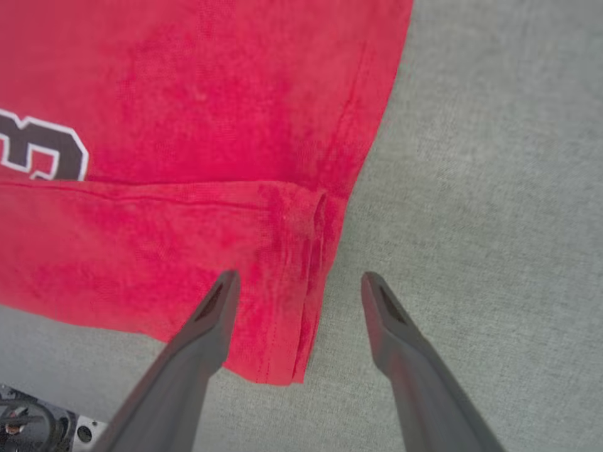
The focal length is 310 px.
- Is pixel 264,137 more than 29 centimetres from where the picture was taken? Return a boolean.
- False
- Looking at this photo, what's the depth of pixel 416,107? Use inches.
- 5.7 inches.
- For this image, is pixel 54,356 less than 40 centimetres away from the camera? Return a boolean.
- True
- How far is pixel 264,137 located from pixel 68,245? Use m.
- 0.115 metres.
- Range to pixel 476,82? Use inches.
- 5.7 inches.
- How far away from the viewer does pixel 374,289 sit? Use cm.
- 9.7 centimetres.
